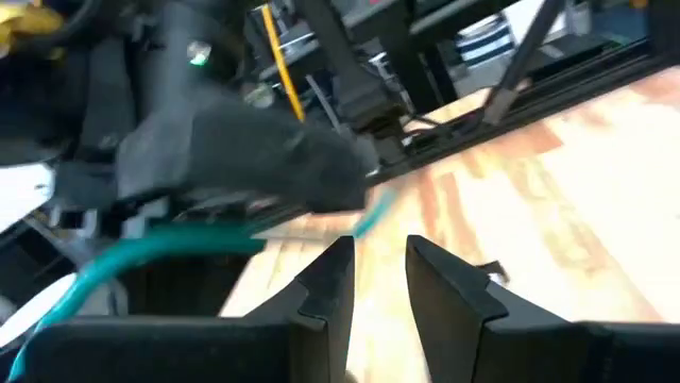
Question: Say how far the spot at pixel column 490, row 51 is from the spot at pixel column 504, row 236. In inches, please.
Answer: approximately 106.2 inches

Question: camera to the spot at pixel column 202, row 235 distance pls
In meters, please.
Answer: approximately 0.116 meters

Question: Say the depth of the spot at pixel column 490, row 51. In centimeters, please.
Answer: approximately 260.2 centimeters

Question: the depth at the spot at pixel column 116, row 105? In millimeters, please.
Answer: approximately 110 millimeters

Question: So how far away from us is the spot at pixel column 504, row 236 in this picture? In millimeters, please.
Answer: approximately 349 millimeters

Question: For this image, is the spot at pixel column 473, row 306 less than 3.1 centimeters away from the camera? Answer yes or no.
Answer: no

